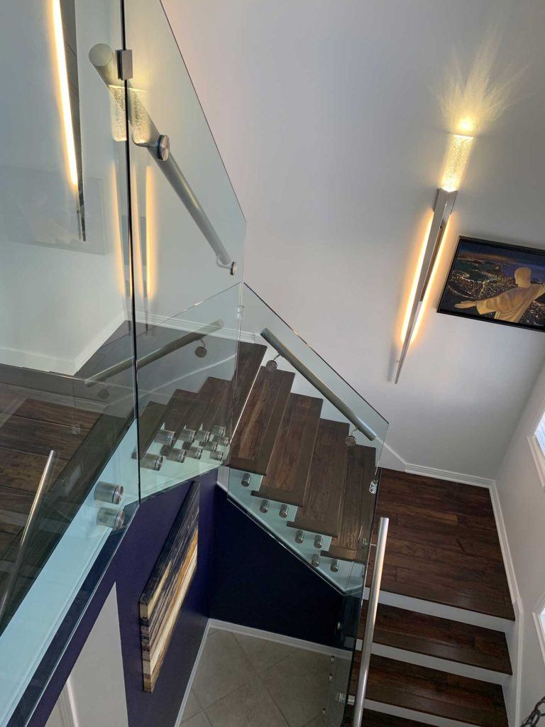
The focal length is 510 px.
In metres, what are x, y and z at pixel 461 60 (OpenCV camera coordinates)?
(1.24, -1.99, 3.34)

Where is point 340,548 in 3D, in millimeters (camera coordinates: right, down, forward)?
(468, 1263, 3477)

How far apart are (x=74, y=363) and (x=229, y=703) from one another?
145 inches

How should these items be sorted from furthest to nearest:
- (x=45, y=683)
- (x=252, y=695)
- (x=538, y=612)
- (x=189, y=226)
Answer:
(x=252, y=695)
(x=538, y=612)
(x=189, y=226)
(x=45, y=683)

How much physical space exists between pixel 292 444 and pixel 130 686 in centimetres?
173

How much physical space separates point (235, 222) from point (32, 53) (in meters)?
1.20

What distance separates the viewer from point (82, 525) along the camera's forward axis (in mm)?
1342

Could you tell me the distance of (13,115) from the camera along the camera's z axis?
1.35 m

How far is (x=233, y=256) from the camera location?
2510 mm

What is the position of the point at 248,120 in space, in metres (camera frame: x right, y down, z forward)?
(-0.18, -1.80, 3.76)

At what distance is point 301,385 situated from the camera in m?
3.50

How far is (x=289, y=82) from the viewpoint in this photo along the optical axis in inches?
141

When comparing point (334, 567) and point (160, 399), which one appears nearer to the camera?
point (160, 399)

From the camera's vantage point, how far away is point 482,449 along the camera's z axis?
15.5ft

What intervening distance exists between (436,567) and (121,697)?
263 centimetres

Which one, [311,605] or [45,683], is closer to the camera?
[45,683]

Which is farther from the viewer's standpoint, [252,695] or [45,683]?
[252,695]

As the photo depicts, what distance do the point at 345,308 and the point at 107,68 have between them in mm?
3382

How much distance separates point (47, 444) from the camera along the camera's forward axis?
1.22m

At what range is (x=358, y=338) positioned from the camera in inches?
175

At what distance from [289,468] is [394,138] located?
8.09ft

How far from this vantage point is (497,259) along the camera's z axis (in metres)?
3.88

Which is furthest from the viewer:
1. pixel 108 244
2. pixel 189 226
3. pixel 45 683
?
pixel 189 226
